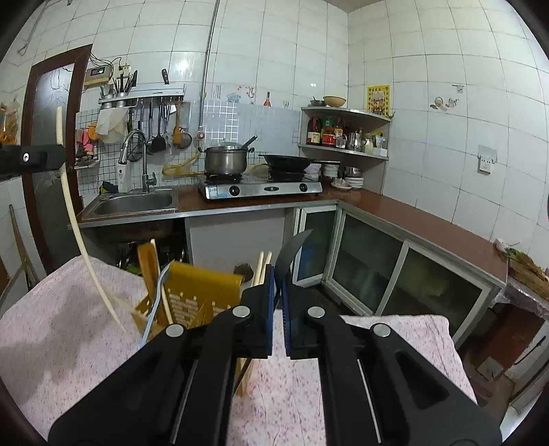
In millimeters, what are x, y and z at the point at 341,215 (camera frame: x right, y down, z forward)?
(421, -20, 1276)

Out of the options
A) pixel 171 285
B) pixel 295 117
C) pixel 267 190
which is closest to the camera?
pixel 171 285

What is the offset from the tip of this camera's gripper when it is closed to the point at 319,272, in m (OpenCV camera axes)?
(0.323, 0.346, 1.339)

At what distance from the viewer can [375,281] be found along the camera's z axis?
3.656 ft

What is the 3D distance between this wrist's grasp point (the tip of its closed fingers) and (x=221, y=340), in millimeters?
69

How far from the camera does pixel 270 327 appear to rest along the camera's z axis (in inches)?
3.03

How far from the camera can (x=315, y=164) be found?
1.578 m

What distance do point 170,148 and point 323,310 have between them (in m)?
1.411

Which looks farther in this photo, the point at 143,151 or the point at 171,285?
the point at 143,151

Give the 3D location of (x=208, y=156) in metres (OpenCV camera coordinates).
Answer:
(-0.359, -0.337, 1.084)

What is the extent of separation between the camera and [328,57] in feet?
4.862

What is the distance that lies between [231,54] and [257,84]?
0.319 meters

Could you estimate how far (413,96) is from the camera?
3.710 feet

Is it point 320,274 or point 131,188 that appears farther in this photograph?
point 320,274

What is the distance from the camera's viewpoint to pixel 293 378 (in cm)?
25.6

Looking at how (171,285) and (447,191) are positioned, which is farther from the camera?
(447,191)

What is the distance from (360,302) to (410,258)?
0.502m

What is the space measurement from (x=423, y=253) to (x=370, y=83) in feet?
4.940

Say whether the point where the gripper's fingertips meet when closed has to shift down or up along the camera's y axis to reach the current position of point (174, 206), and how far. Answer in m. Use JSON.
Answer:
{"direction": "up", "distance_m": 0.096}

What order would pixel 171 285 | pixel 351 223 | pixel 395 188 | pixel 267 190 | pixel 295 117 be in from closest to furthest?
pixel 171 285 → pixel 267 190 → pixel 351 223 → pixel 395 188 → pixel 295 117

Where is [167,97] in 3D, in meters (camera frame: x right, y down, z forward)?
(-0.672, -0.763, 1.058)

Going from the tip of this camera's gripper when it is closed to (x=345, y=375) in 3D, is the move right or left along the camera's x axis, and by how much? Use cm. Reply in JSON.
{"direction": "right", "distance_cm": 2.0}

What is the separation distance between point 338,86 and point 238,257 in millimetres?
1718

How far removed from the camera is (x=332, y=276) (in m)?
1.438

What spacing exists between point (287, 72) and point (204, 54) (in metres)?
0.673

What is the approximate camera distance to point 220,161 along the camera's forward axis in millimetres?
1072

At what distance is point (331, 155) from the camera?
1756 mm
